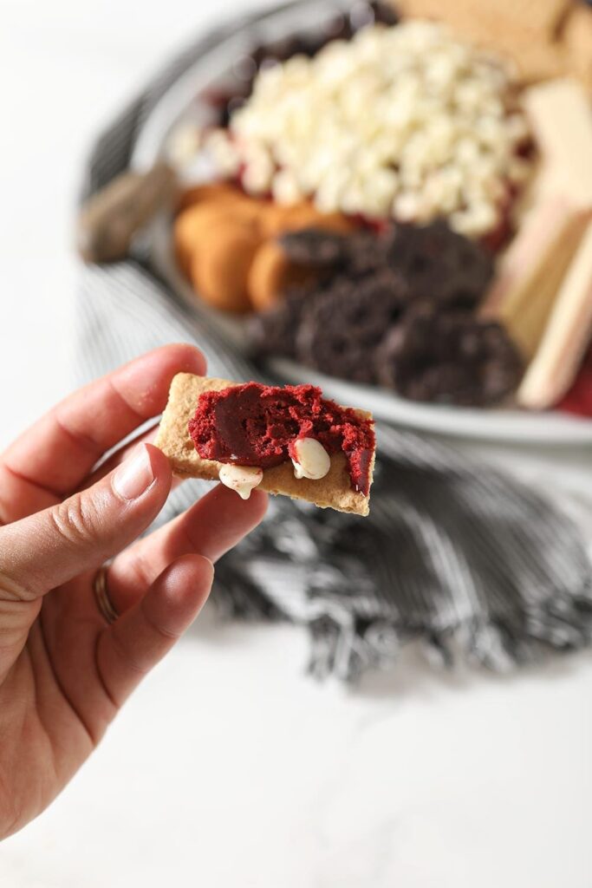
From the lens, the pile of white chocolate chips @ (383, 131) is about 56.3 cm away.
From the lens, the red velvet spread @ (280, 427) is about 34.0 cm away.
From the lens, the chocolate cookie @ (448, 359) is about 50.4 cm away.
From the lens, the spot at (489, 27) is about 61.0 cm away.
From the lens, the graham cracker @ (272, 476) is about 34.3 cm away.
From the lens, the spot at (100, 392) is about 38.9 cm away.
